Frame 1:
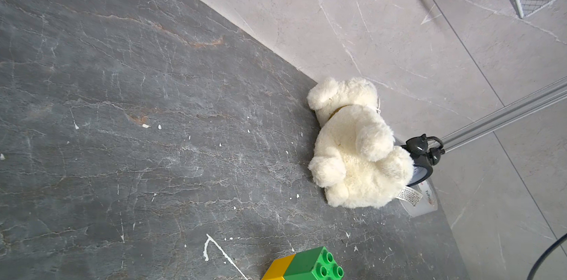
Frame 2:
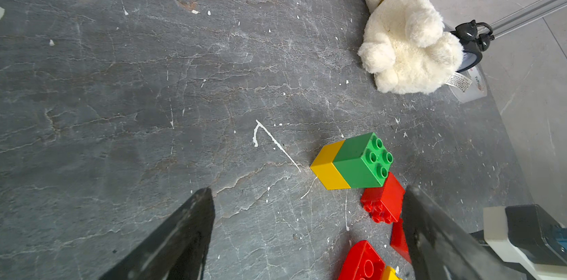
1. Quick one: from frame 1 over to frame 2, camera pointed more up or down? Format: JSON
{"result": "down"}
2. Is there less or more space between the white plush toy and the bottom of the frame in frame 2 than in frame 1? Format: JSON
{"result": "more"}
